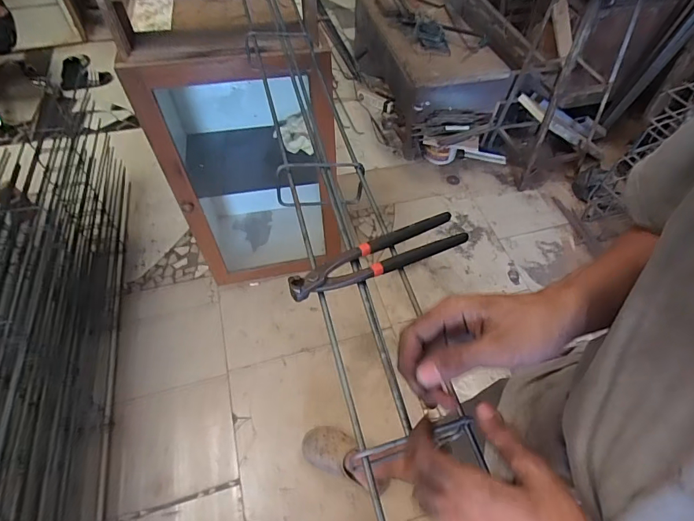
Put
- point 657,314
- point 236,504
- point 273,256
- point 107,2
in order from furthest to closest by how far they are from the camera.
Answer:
point 273,256 > point 236,504 > point 107,2 > point 657,314

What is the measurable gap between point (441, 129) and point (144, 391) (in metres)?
1.639

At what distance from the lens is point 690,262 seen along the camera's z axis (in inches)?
9.66

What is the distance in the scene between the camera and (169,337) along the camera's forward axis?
157.4 cm

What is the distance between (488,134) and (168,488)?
6.573 ft

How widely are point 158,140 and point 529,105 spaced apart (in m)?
1.778

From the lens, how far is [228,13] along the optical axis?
117.4 cm

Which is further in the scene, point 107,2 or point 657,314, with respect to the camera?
point 107,2

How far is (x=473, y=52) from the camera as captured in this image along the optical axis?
6.699 ft

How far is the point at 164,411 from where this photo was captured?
56.62 inches

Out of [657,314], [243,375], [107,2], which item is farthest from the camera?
[243,375]

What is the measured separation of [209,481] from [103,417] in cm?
38.8

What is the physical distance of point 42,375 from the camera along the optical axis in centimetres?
124.0

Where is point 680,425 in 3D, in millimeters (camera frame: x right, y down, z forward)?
(193, 95, 231)

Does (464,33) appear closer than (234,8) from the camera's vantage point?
No

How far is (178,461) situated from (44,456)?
336 mm

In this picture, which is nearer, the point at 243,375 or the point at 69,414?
the point at 69,414

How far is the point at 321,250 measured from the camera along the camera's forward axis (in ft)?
5.781

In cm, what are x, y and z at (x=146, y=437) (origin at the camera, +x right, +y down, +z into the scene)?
(-62.2, 55.4, 139.0)

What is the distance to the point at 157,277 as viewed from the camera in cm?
177.0

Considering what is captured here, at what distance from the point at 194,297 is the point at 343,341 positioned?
1.978 feet

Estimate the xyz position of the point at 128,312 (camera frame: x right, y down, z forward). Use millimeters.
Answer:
(-801, 192, 1645)

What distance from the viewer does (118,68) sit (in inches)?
39.70
